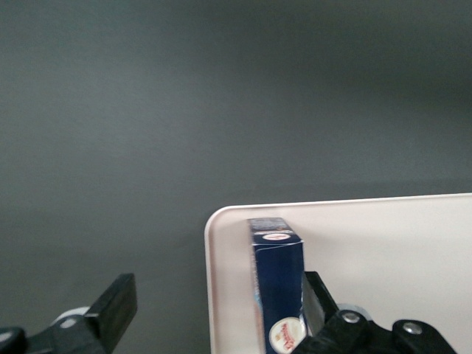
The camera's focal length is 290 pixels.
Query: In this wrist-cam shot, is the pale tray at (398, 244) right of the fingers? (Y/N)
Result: Y
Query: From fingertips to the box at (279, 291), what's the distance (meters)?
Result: Approximately 0.099m
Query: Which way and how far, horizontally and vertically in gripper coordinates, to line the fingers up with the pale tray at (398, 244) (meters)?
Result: Right 0.222m and down 0.064m
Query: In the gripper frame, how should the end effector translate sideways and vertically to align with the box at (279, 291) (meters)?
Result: Right 0.047m and down 0.053m
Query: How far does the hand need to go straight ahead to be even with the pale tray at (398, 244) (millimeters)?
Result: Approximately 197mm
